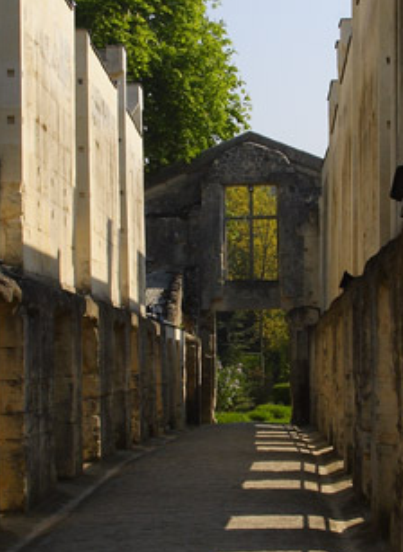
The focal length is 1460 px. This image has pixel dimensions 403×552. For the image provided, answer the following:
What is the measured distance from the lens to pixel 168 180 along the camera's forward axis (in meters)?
43.3

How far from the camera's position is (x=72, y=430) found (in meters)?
20.5

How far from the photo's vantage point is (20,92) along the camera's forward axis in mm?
19148

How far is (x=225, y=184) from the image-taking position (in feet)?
141

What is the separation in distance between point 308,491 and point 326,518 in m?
3.05

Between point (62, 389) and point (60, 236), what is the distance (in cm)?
299

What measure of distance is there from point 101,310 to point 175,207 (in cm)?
2034

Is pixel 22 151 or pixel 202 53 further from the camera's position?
pixel 202 53

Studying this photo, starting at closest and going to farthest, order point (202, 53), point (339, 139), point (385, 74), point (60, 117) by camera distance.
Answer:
1. point (385, 74)
2. point (60, 117)
3. point (339, 139)
4. point (202, 53)

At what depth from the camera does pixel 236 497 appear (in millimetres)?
18964

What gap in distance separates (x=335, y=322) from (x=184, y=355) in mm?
16318

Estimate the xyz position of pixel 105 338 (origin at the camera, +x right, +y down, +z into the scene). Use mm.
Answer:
(-1566, 1026, 23793)

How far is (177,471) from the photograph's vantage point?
75.3 feet

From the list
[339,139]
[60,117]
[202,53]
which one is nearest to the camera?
[60,117]

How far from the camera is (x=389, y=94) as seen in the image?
17058mm

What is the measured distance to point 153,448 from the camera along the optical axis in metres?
28.8

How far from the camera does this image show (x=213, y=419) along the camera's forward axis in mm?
48206

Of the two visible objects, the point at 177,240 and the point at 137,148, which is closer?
the point at 137,148

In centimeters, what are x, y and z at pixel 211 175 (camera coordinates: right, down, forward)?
(29, -297, 4297)

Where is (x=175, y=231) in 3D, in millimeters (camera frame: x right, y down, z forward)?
(-781, -1350, 43807)

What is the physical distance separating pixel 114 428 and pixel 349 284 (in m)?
6.97

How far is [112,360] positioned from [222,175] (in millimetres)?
18502

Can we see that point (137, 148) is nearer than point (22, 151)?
No
